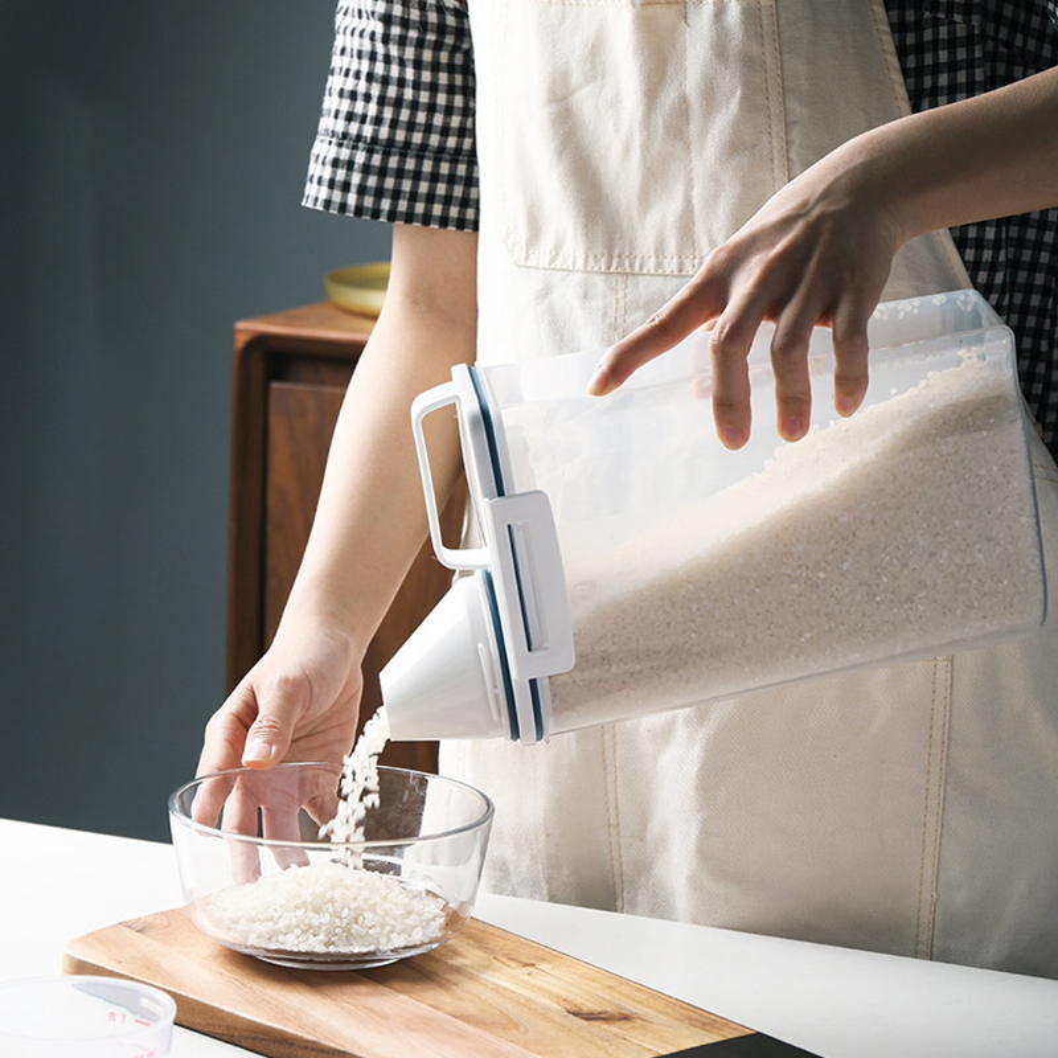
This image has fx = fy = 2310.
How long do you think the white plastic grip on handle at 427,479 is?
A: 3.4 cm B: 1.6 cm C: 0.8 cm D: 7.1 cm
D: 7.1 cm
How long would the glass bowl at 325,877 be if I held it up to a ruler?
A: 5.1 cm B: 8.1 cm C: 20.8 cm D: 13.0 cm
D: 13.0 cm
Which is more close to camera, the yellow bowl at 359,287 or the white plastic grip on handle at 427,479?
A: the yellow bowl B: the white plastic grip on handle
B: the white plastic grip on handle
What's the depth to the glass bowl at 325,877?
A: 180.4 cm B: 98.9 cm
B: 98.9 cm
